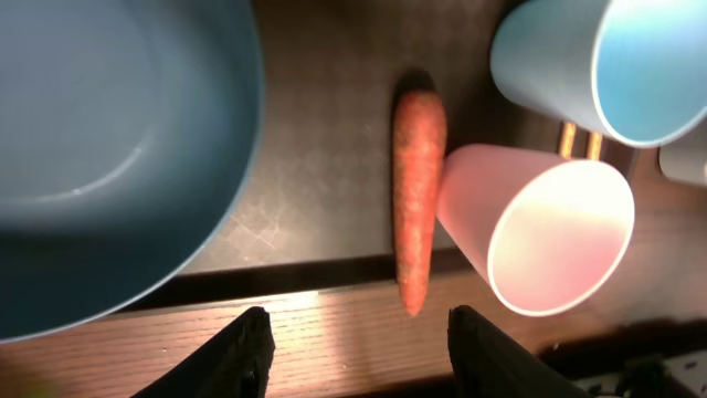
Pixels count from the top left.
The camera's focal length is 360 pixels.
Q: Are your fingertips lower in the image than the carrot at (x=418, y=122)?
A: yes
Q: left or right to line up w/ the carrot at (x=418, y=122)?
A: right
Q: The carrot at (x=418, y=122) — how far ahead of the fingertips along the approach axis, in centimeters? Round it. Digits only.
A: 11
